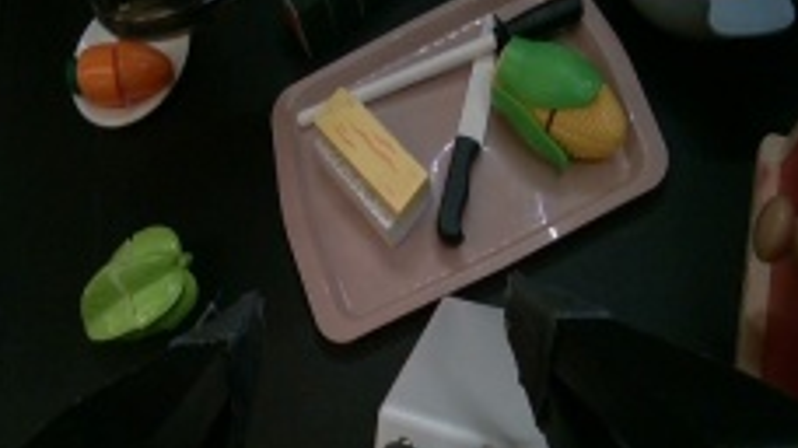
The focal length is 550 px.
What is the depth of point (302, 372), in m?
0.317
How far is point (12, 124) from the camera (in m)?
0.444
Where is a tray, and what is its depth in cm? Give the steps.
Location: (355, 285)
Edge pixels: (288, 228), (623, 60)
Size in the image = sqrt((623 - 288)**2 + (228 - 60)**2) = 375 px
Real size ~ 22.0 cm
Distance = focal length * real size / size in the image = 550 * 22.0 / 375 = 32.3 cm
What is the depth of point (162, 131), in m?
0.404
